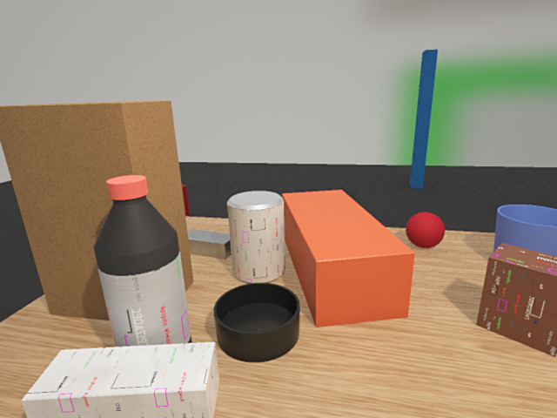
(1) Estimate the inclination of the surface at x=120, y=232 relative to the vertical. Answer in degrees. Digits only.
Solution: 31
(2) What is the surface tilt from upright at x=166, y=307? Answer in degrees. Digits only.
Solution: 0
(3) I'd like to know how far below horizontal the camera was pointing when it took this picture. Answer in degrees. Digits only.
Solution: 19
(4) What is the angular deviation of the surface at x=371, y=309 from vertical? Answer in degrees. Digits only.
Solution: 0
